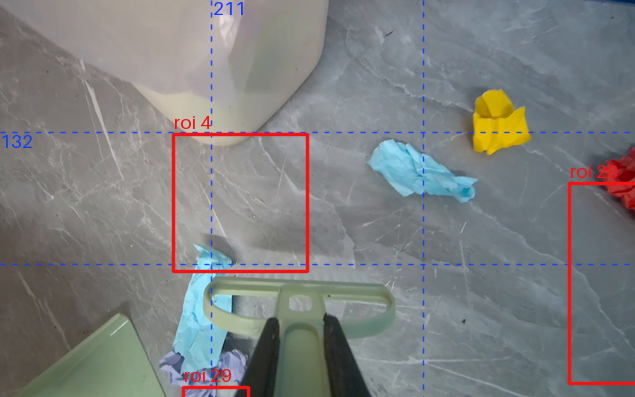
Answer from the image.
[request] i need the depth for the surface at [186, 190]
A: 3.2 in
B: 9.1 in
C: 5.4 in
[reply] B
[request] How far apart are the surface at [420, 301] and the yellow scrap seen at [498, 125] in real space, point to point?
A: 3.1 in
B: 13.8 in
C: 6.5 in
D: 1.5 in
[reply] C
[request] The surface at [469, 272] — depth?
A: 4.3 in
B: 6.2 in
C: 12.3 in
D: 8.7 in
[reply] D
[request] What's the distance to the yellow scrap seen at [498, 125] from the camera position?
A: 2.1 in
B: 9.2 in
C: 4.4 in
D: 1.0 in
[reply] B
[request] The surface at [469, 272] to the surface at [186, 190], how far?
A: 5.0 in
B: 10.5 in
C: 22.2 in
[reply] B
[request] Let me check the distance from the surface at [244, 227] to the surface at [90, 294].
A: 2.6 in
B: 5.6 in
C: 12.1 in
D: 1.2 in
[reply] B
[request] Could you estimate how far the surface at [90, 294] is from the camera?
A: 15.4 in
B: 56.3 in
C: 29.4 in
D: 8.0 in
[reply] D
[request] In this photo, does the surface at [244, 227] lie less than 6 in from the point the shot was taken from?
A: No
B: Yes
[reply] A
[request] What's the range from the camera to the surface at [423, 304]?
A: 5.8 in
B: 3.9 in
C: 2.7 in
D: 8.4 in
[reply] D
